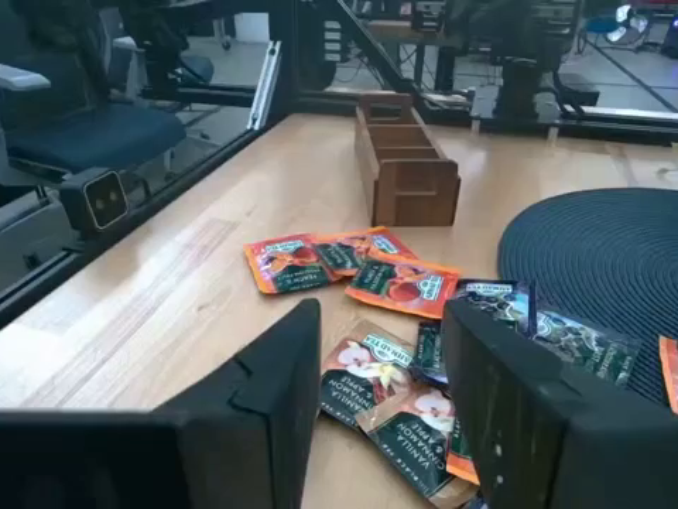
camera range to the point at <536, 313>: 32.1 centimetres
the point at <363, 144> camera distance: 50.3 centimetres
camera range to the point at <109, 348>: 29.6 centimetres
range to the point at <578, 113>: 68.0 centimetres
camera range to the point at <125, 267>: 37.6 centimetres
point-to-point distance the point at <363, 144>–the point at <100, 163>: 119.5 centimetres
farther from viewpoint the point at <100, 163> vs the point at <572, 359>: the point at <100, 163>
